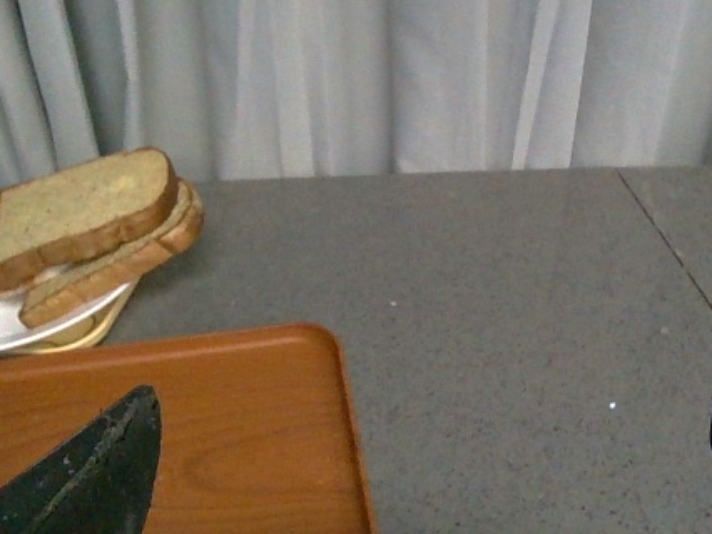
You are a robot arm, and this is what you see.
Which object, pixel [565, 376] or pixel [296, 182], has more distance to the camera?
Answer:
Pixel [296, 182].
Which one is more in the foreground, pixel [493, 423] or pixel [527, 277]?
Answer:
Pixel [493, 423].
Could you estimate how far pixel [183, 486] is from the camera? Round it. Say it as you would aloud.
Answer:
Thirty-eight centimetres.
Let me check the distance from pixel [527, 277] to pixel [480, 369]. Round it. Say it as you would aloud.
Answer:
Twelve centimetres.
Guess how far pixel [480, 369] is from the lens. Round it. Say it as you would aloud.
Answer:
Forty-five centimetres.
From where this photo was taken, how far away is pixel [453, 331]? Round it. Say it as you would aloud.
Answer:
Forty-eight centimetres.
